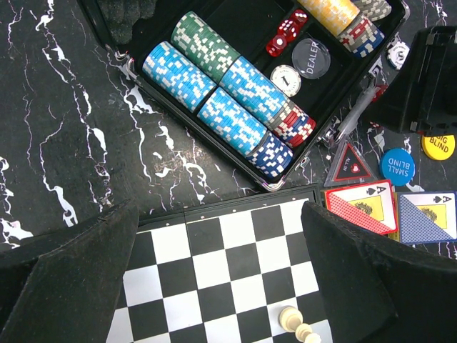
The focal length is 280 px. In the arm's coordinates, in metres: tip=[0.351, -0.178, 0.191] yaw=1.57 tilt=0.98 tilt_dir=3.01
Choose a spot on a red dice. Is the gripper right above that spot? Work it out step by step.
Red dice: at (298, 16)
Spot straight below the gripper: (190, 203)
Error right in the picture ~ 0.119 m
Error up in the picture ~ 0.221 m
Picture right, in the arm's axes = (cos(yaw), sin(yaw)) = (cos(1.57), sin(1.57)) = (0.001, 1.000)
Picture up, in the arm's axes = (-sin(yaw), cos(yaw)) = (-1.000, 0.001)
Move = error right * picture right + error up * picture up = 0.119 * (0.001, 1.000) + 0.221 * (-1.000, 0.001) = (-0.221, 0.119) m
Goal = tip + move = (0.351, -0.178) + (-0.221, 0.119) = (0.130, -0.059) m
Length of the move = sqrt((-0.221)**2 + 0.119**2) = 0.251 m
Lined up (within 0.02 m)? 0.251 >= 0.02, so no
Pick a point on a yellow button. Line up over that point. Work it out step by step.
Yellow button: at (438, 148)
Spot straight below the gripper: (190, 203)
Error right in the picture ~ 0.337 m
Error up in the picture ~ 0.078 m
Picture right, in the arm's axes = (cos(yaw), sin(yaw)) = (cos(1.57), sin(1.57)) = (0.001, 1.000)
Picture up, in the arm's axes = (-sin(yaw), cos(yaw)) = (-1.000, 0.001)
Move = error right * picture right + error up * picture up = 0.337 * (0.001, 1.000) + 0.078 * (-1.000, 0.001) = (-0.078, 0.337) m
Goal = tip + move = (0.351, -0.178) + (-0.078, 0.337) = (0.273, 0.159) m
Length of the move = sqrt((-0.078)**2 + 0.337**2) = 0.346 m
Lined up already (within 0.02 m)? 0.346 >= 0.02, so no
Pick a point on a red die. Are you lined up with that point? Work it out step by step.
Red die: at (276, 46)
Spot straight below the gripper: (190, 203)
Error right in the picture ~ 0.091 m
Error up in the picture ~ 0.180 m
Picture right, in the arm's axes = (cos(yaw), sin(yaw)) = (cos(1.57), sin(1.57)) = (0.001, 1.000)
Picture up, in the arm's axes = (-sin(yaw), cos(yaw)) = (-1.000, 0.001)
Move = error right * picture right + error up * picture up = 0.091 * (0.001, 1.000) + 0.180 * (-1.000, 0.001) = (-0.180, 0.091) m
Goal = tip + move = (0.351, -0.178) + (-0.180, 0.091) = (0.171, -0.087) m
Length of the move = sqrt((-0.180)**2 + 0.091**2) = 0.202 m
Lined up (within 0.02 m)? 0.202 >= 0.02, so no
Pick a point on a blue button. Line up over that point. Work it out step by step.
Blue button: at (397, 166)
Spot straight below the gripper: (190, 203)
Error right in the picture ~ 0.270 m
Error up in the picture ~ 0.051 m
Picture right, in the arm's axes = (cos(yaw), sin(yaw)) = (cos(1.57), sin(1.57)) = (0.001, 1.000)
Picture up, in the arm's axes = (-sin(yaw), cos(yaw)) = (-1.000, 0.001)
Move = error right * picture right + error up * picture up = 0.270 * (0.001, 1.000) + 0.051 * (-1.000, 0.001) = (-0.051, 0.270) m
Goal = tip + move = (0.351, -0.178) + (-0.051, 0.270) = (0.300, 0.092) m
Length of the move = sqrt((-0.051)**2 + 0.270**2) = 0.275 m
Lined up already (within 0.02 m)? 0.275 >= 0.02, so no
